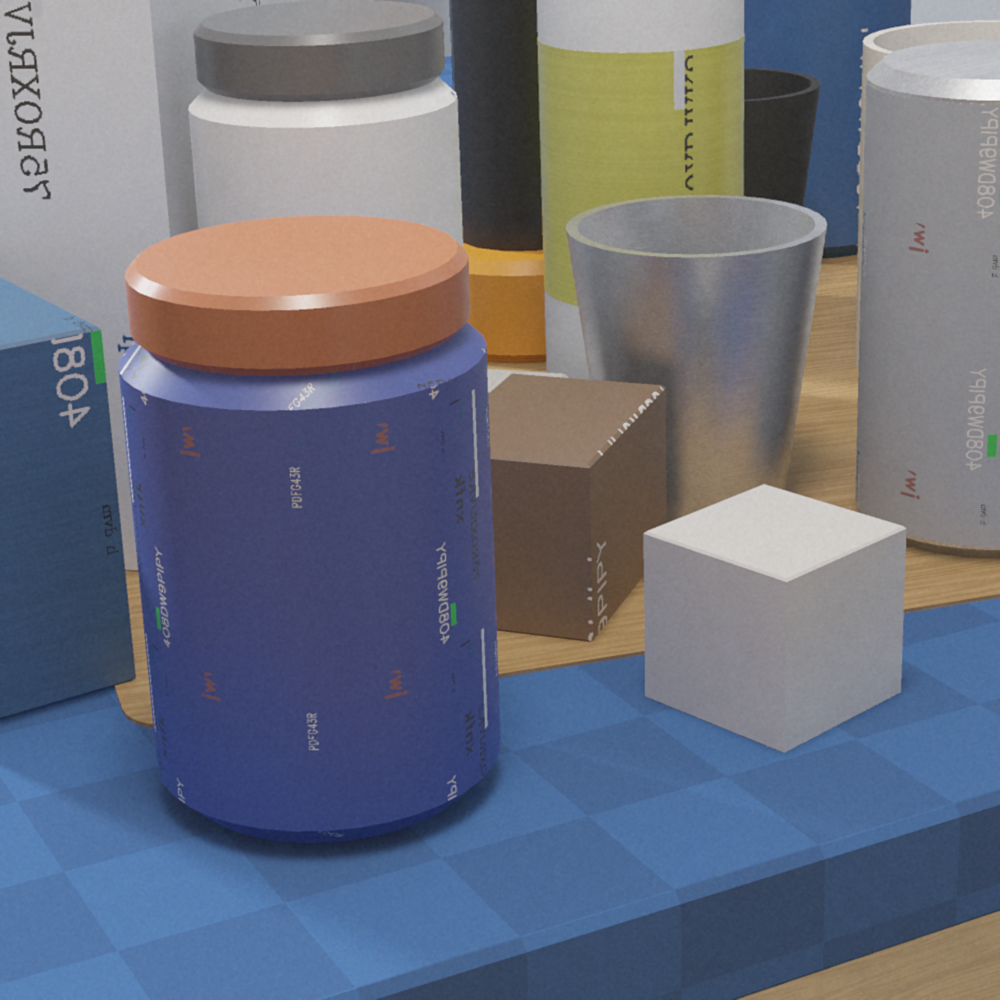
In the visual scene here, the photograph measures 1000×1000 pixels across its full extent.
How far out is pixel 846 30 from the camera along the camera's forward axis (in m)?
0.816

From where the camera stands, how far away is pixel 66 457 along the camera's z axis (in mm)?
488

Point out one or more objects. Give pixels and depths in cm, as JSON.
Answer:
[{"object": "cube", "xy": [774, 615], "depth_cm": 46.3}, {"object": "jar", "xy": [313, 523], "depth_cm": 41.1}]

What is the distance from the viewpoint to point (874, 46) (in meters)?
0.680

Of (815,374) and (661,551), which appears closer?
(661,551)

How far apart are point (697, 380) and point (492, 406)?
56 millimetres

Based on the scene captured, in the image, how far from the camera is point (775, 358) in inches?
22.61

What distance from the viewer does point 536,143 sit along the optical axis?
724 mm

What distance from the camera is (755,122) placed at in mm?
735

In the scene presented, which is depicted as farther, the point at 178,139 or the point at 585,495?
the point at 178,139

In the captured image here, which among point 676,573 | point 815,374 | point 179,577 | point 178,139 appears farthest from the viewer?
point 815,374

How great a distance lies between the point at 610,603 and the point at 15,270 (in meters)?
0.169

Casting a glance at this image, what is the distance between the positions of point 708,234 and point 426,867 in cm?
24.6

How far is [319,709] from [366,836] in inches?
1.30

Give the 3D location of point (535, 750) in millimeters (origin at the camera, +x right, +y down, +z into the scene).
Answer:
(8, 54, 478)

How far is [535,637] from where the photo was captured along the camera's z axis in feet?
1.740

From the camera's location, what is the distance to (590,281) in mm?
575

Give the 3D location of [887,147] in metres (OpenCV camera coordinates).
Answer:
(0.095, -0.087, 0.544)
